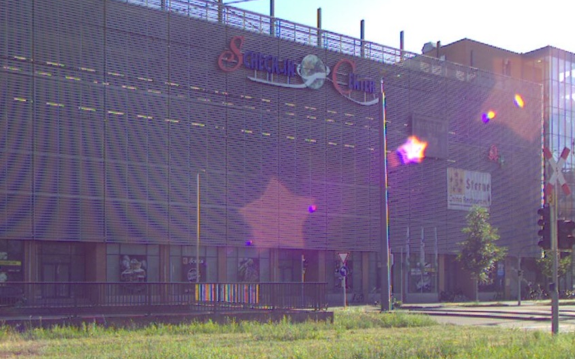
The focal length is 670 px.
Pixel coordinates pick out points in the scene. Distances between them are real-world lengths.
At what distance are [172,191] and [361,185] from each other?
2068cm

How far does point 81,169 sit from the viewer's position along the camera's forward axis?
1843 inches

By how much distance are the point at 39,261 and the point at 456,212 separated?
4443cm

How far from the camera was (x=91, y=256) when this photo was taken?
156ft

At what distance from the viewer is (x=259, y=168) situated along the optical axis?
57659 mm

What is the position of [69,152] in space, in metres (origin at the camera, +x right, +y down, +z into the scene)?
(-15.41, -1.97, 46.42)

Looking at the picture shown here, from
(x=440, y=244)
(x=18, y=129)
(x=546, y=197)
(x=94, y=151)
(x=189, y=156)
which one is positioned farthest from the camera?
(x=440, y=244)

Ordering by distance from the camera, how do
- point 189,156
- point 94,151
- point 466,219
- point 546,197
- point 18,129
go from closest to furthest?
point 546,197, point 18,129, point 94,151, point 189,156, point 466,219

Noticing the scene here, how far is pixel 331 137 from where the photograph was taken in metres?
71.8

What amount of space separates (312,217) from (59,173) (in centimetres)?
2346

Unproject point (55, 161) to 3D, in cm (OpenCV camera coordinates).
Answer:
(-1619, -131, 4562)

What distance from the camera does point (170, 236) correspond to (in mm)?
50922

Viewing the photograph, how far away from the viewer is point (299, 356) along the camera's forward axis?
12.0 meters

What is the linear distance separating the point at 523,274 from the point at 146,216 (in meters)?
48.7

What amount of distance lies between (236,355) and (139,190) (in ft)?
130

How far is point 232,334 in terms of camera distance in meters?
17.1

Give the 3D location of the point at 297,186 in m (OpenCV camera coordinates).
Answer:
(0.65, 0.66, 59.51)

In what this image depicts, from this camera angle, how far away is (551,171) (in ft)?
62.7

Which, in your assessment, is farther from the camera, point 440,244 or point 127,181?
point 440,244

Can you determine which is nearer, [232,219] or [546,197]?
[546,197]

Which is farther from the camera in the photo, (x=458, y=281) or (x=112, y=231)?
(x=458, y=281)

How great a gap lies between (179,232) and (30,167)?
12690mm

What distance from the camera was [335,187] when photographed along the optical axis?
63.1 meters
